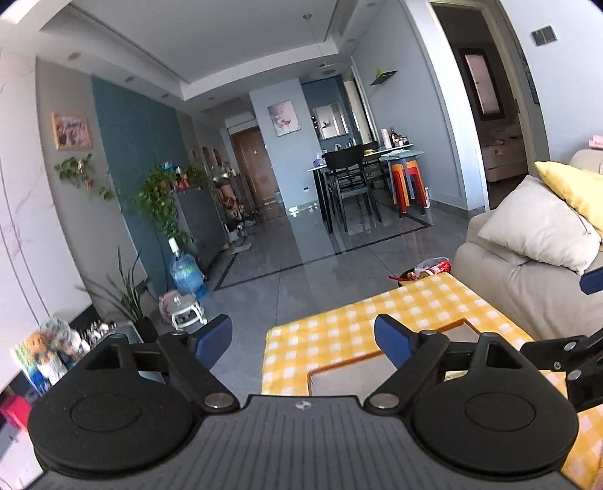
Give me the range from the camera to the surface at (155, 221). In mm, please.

Around 2403 mm.

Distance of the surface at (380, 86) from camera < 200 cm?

no

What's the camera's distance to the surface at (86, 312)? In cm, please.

Roughly 129.8 cm.

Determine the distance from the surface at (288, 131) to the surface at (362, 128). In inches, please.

Just about 50.1 in.

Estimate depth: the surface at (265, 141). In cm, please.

453.6 cm or so.

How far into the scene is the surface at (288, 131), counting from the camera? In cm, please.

Roughly 447.6 cm from the viewpoint.

